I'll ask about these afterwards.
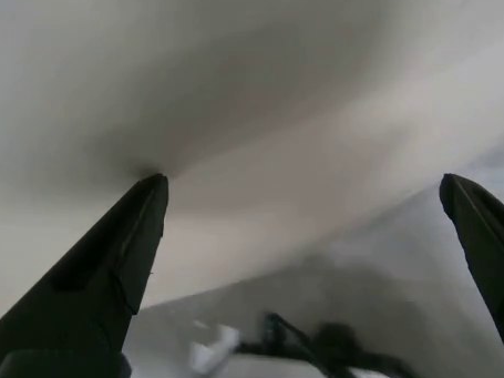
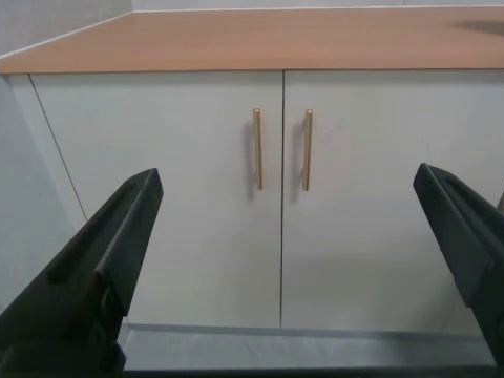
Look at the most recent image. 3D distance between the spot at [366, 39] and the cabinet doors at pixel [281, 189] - 0.296 metres.
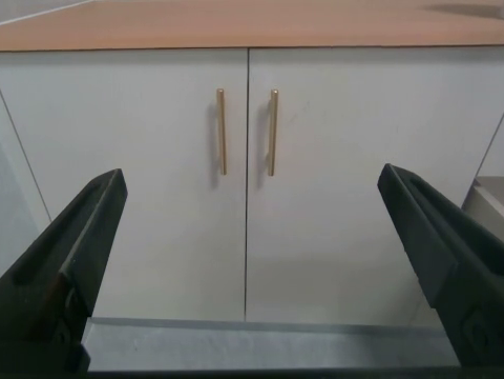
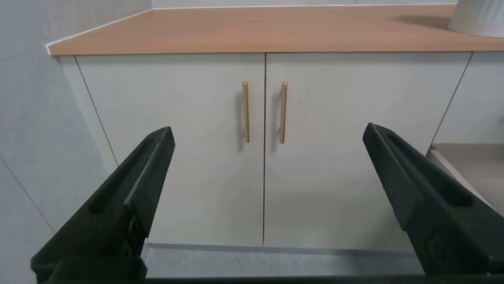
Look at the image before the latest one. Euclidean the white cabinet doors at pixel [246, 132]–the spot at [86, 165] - 0.291 metres.
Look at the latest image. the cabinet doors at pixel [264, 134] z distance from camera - 0.615 metres.
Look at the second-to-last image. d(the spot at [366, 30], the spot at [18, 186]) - 0.652 metres.
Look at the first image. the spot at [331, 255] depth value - 0.708 metres.
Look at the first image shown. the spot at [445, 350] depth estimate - 0.598 metres.
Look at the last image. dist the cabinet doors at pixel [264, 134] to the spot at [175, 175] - 0.275 metres.
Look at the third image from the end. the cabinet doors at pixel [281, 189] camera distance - 0.627 metres.
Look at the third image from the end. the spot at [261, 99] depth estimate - 0.532 metres.
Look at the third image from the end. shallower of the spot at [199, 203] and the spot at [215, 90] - The spot at [215, 90].
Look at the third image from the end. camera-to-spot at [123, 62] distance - 0.510 metres.
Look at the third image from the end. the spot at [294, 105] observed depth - 0.534 metres.
